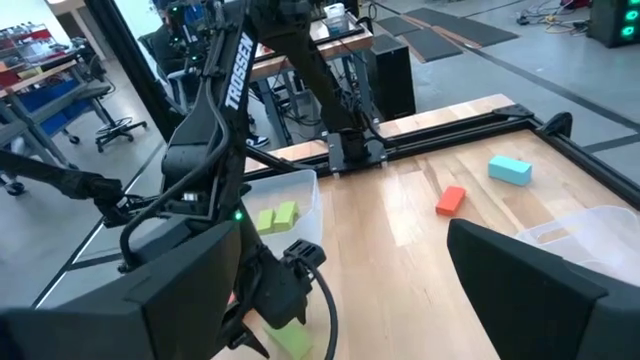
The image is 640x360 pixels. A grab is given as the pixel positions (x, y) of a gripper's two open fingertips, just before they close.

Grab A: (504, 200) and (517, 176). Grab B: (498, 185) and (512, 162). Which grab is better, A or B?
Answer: B

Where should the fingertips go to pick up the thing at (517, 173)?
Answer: [[484, 167], [536, 183]]

